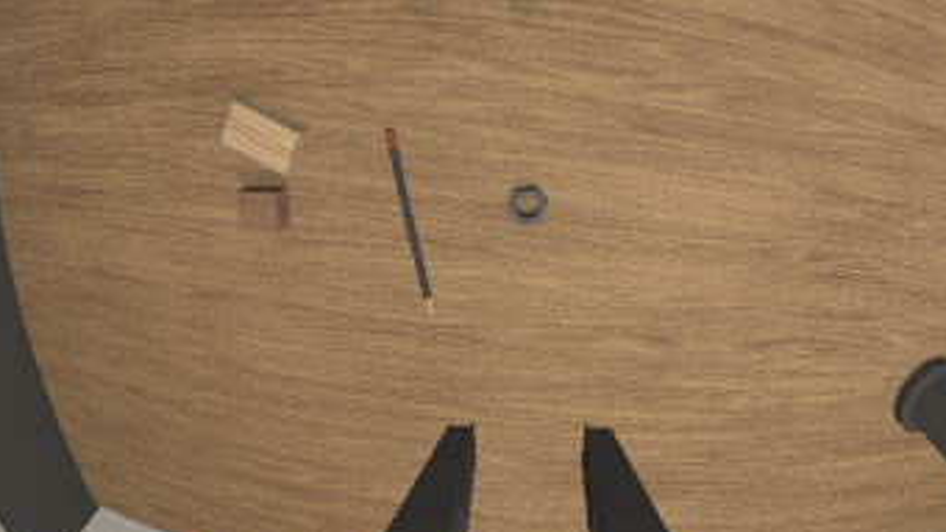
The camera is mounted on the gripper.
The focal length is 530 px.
The sideways correction needed to align the end effector with the nut at (527,193) is 0.3 centimetres to the left.
The left/right gap between the gripper fingers and the block at (262,207) measures 20.3 centimetres to the left.
From the end effector fingertips to the block at (262,135) it is 31.0 centimetres.
The pencil at (407,213) lies roughly 25.8 centimetres from the fingertips.
Going by the hand-eye camera, the hand must shift toward the nut at (527,193) up.
To be level with the block at (262,207), the gripper must still advance 22.5 centimetres.
